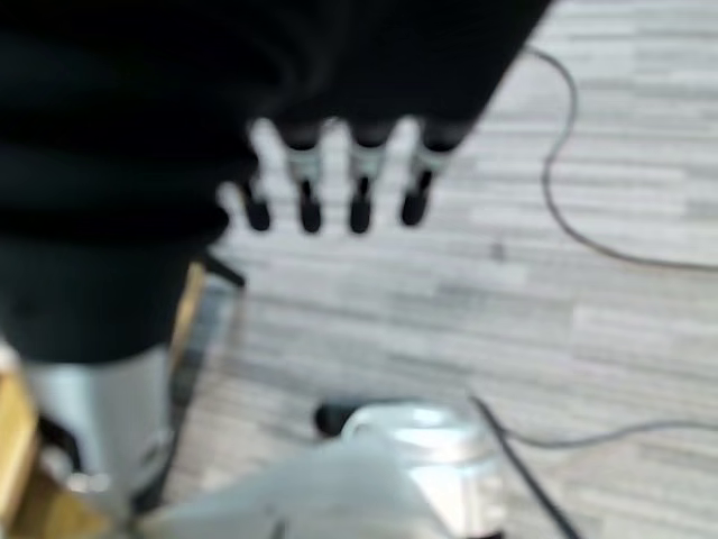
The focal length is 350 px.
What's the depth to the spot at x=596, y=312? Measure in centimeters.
54.6 centimeters.
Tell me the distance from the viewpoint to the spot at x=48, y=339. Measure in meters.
0.071 meters.
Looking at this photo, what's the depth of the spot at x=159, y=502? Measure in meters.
0.626 meters.
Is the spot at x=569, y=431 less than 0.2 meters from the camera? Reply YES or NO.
NO.
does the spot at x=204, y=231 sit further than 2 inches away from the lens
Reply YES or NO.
YES.
